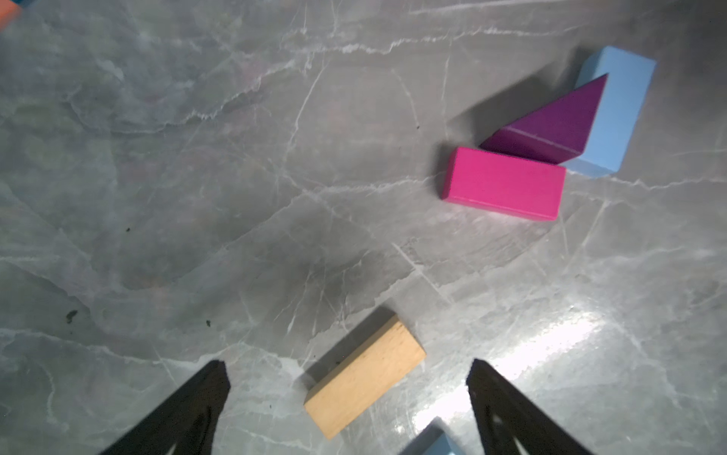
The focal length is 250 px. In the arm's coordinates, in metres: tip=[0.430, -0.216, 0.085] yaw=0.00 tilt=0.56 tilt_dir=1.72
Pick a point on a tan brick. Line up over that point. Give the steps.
Tan brick: at (365, 378)
Going straight down, the gripper lands at: (363, 321)
Error right in the image ≈ 0.002 m
Error up in the image ≈ -0.027 m
Image right, in the arm's axes = (cos(yaw), sin(yaw)) = (cos(0.00), sin(0.00)) = (1.000, 0.000)
Image up, in the arm's axes = (-sin(yaw), cos(yaw)) = (0.000, 1.000)
Move = error right · image right + error up · image up = 0.002 · (1.000, 0.000) + (-0.027) · (0.000, 1.000) = (0.002, -0.027) m
Goal = tip + move = (0.430, -0.216) + (0.002, -0.027) = (0.432, -0.243) m
Length of the move = √(0.002² + (-0.027)²) = 0.027 m
Lined up to begin with (within 0.02 m)? 0.027 ≥ 0.02, so no
